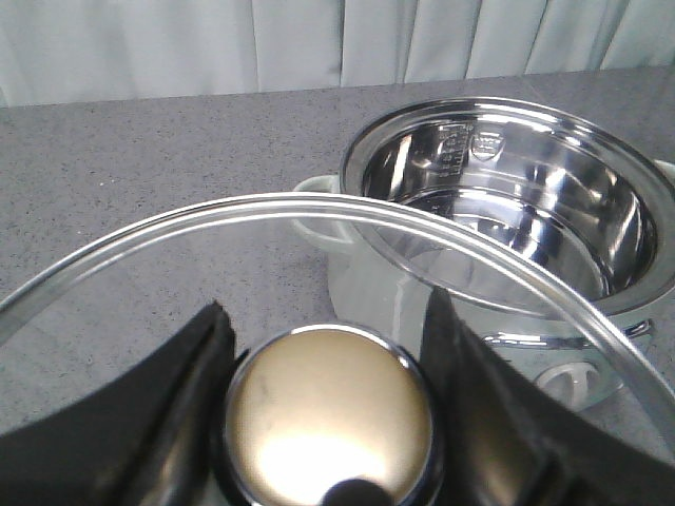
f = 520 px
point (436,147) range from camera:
18 inches.
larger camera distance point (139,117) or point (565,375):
Point (139,117).
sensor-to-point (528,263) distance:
7 inches.
